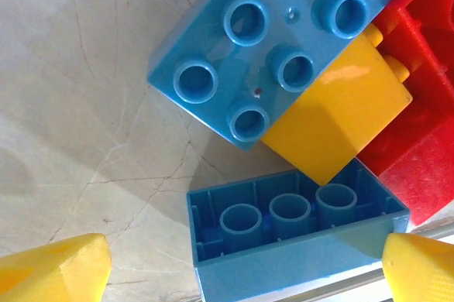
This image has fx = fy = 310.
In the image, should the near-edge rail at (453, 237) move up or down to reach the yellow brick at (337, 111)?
up
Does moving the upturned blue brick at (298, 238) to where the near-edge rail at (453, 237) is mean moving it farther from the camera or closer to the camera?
farther
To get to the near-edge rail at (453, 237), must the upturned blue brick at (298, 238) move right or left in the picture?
right
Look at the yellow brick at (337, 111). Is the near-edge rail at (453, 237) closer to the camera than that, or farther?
farther
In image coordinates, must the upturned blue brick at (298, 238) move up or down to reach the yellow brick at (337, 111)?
up
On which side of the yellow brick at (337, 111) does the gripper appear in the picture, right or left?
left
